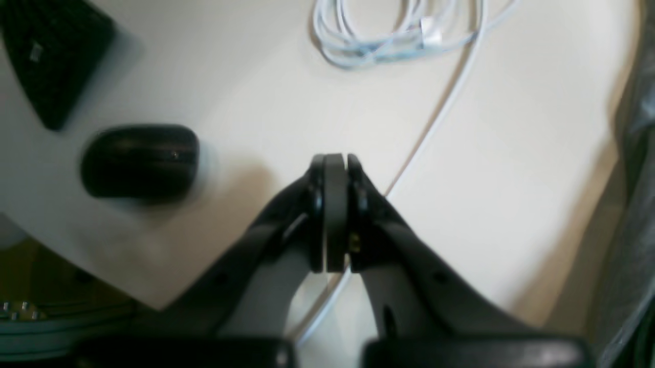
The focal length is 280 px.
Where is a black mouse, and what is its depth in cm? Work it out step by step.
Position in the image: (139, 161)
Endpoints: (80, 165), (198, 165)
Size in pixels = 198 − 80 = 118 px
Physical size ≈ 10.0 cm
Distance = focal length × physical size / size in pixels = 280 × 10.0 / 118 = 23.7 cm
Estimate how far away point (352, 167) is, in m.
0.109
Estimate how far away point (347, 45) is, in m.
0.210
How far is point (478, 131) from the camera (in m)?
0.176
